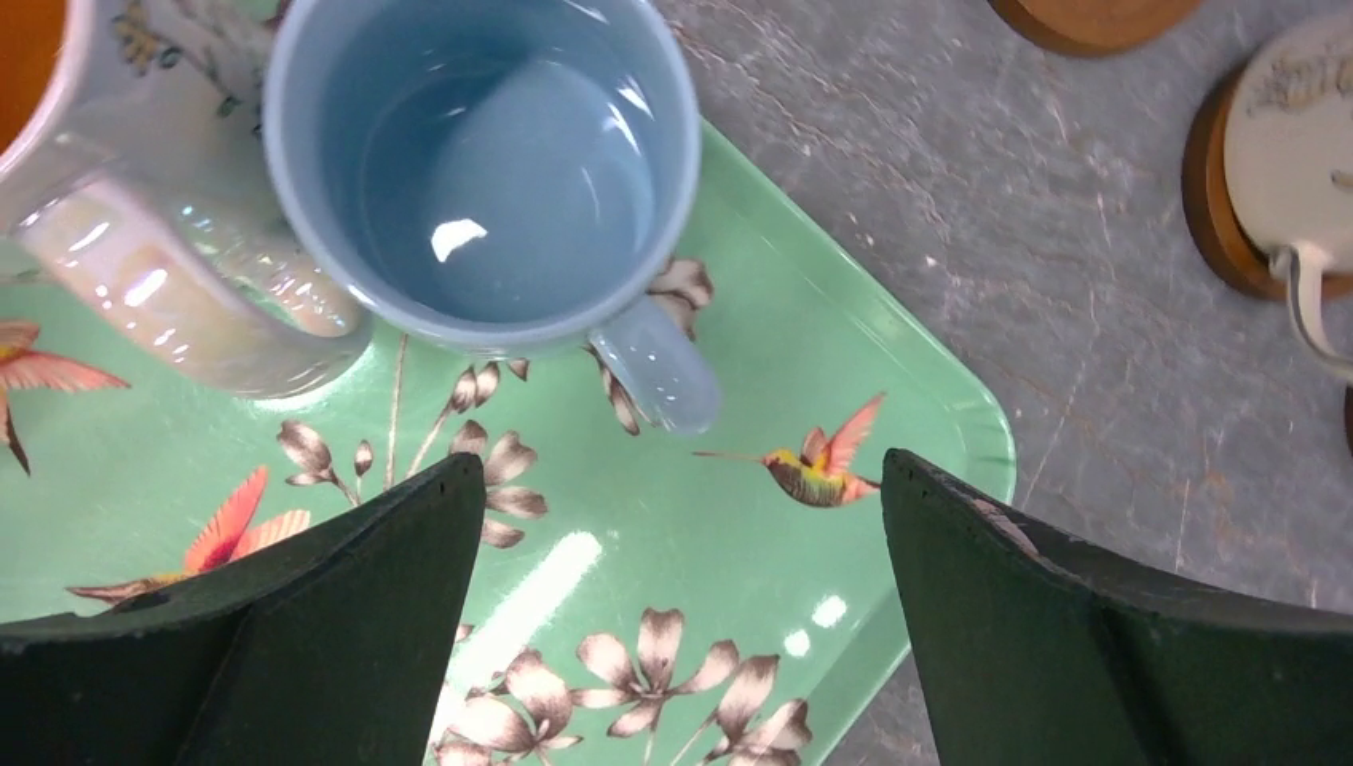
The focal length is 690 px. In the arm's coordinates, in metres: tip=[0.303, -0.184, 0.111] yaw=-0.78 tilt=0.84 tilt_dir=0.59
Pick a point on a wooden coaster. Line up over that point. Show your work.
Wooden coaster: at (1232, 256)
Where the gripper would land: (623, 422)
Gap right in the image ≈ 0.246 m
Gap up in the image ≈ 0.061 m
Image right, in the arm's axes = (cos(yaw), sin(yaw)) = (cos(-0.78), sin(-0.78)) = (0.711, -0.703)
Image up, in the arm's axes = (-sin(yaw), cos(yaw)) = (0.703, 0.711)
Move = gap right × image right + gap up × image up = 0.246 × (0.711, -0.703) + 0.061 × (0.703, 0.711) = (0.218, -0.130) m
New position = tip + move = (0.303, -0.184) + (0.218, -0.130) = (0.521, -0.314) m
Length of the move = √(0.218² + (-0.130)²) = 0.254 m
Lined up before the move (within 0.02 m)? 0.254 ≥ 0.02, so no
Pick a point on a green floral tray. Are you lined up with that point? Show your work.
Green floral tray: at (683, 597)
Where the gripper would land: (623, 422)
Gap right in the image ≈ 0.021 m
Gap up in the image ≈ -0.065 m
Image right, in the arm's axes = (cos(yaw), sin(yaw)) = (cos(-0.78), sin(-0.78)) = (0.711, -0.703)
Image up, in the arm's axes = (-sin(yaw), cos(yaw)) = (0.703, 0.711)
Move = gap right × image right + gap up × image up = 0.021 × (0.711, -0.703) + (-0.065) × (0.703, 0.711) = (-0.031, -0.061) m
New position = tip + move = (0.303, -0.184) + (-0.031, -0.061) = (0.272, -0.245) m
Length of the move = √((-0.031)² + (-0.061)²) = 0.068 m
Lined up (within 0.02 m)? 0.068 ≥ 0.02, so no
